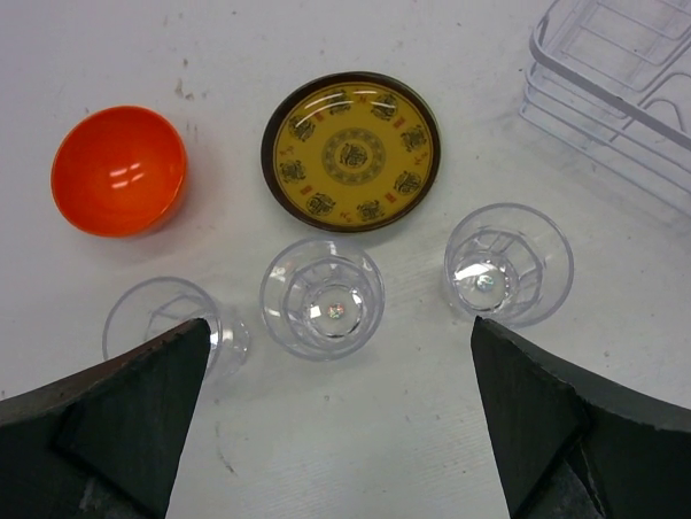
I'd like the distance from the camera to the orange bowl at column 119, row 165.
Roughly 0.385 metres.
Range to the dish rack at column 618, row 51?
Roughly 0.409 metres.
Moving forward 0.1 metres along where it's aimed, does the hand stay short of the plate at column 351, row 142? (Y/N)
Y.
